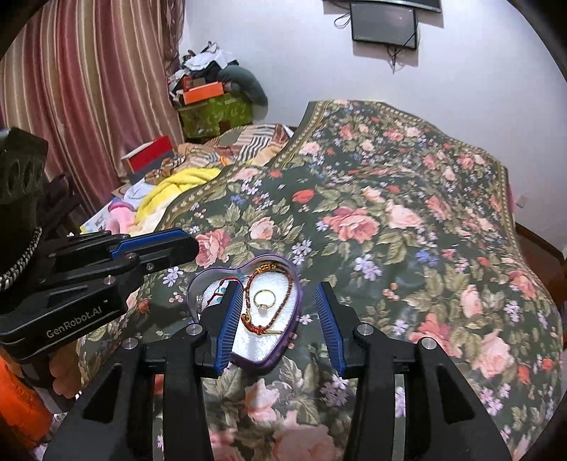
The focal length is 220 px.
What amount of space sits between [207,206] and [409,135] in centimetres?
63.9

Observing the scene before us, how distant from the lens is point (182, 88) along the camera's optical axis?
4.184 feet

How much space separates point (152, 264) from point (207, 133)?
1591 millimetres

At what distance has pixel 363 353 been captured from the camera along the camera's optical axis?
0.07 metres

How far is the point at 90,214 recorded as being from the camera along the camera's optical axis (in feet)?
4.03

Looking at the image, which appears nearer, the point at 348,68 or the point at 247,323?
the point at 247,323

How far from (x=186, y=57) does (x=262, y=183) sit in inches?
67.57

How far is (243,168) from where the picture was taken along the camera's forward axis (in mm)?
388

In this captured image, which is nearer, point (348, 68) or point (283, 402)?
point (283, 402)

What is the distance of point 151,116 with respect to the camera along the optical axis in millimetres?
1346

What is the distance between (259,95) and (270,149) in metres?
1.11

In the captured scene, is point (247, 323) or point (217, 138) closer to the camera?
point (247, 323)

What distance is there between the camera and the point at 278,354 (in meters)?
0.16

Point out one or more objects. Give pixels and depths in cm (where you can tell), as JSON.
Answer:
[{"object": "red beaded necklace", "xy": [256, 328]}, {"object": "striped curtain", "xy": [88, 88]}, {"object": "floral bedspread", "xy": [389, 212], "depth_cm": 24.8}, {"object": "purple heart-shaped jewelry box", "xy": [283, 349], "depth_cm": 16.8}]

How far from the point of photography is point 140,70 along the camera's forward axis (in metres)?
1.09

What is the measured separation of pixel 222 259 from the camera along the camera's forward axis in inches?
9.35

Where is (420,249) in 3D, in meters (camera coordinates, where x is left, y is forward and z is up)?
(-0.155, 0.199, -0.017)

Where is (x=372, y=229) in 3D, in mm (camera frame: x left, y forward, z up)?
(-106, 226, 5)
